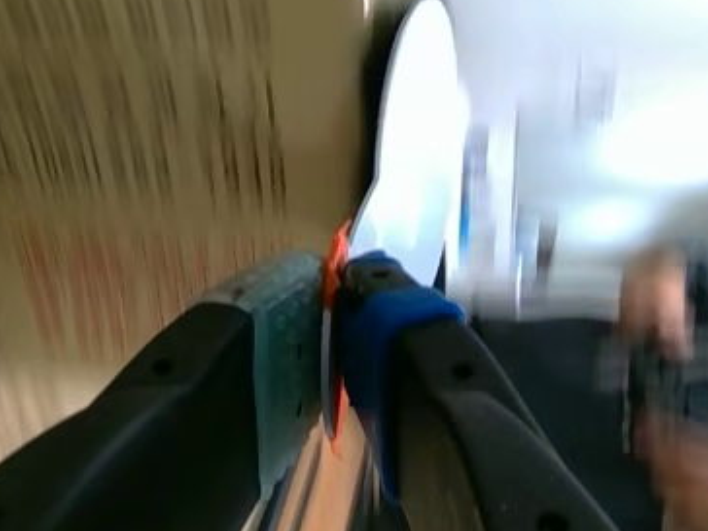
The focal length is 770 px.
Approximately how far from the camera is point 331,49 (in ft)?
0.473

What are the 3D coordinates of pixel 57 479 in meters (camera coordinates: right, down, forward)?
(-0.025, 0.018, 0.066)

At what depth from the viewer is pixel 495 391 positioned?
0.078m

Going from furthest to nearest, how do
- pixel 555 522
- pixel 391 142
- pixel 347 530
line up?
1. pixel 347 530
2. pixel 391 142
3. pixel 555 522

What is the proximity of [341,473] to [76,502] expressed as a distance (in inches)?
25.54

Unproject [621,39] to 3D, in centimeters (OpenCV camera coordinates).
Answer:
(88.1, -74.4, 244.0)

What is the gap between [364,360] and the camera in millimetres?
99

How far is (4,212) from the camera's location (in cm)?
18.0

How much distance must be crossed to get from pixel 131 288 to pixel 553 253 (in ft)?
8.951

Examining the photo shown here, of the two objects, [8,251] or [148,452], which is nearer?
[148,452]

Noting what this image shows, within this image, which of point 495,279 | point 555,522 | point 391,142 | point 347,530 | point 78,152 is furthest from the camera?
point 495,279

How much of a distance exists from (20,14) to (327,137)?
65 millimetres

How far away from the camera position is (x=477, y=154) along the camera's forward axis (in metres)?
2.631

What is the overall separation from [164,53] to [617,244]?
2.809 metres

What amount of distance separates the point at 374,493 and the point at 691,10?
197.1 centimetres

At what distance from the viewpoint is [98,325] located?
0.193 meters

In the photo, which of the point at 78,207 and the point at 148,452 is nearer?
the point at 148,452

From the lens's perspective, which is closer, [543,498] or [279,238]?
[543,498]

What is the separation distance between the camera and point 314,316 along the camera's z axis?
0.356 feet

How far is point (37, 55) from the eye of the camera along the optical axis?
15.7 centimetres

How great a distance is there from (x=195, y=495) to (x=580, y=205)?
279.6cm

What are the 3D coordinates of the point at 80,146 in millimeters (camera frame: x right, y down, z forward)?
(-58, -25, 167)

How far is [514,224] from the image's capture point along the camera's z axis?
2.625 meters
